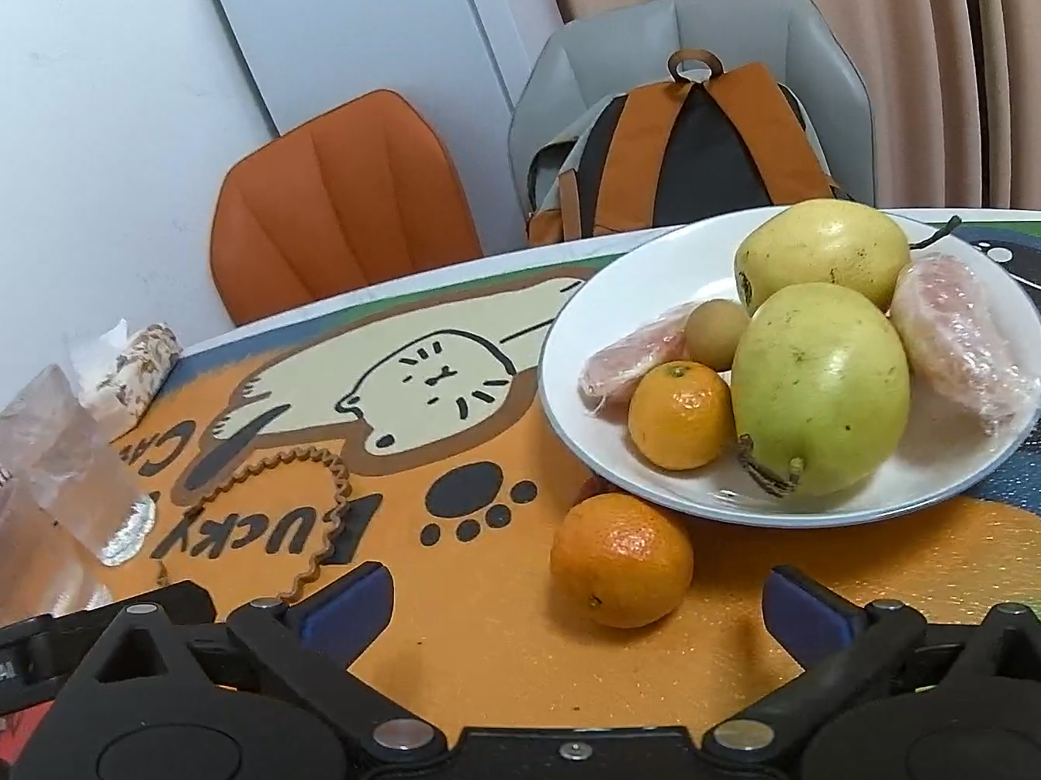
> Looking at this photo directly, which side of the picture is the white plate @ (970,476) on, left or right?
right
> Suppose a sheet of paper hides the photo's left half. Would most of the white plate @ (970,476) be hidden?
no
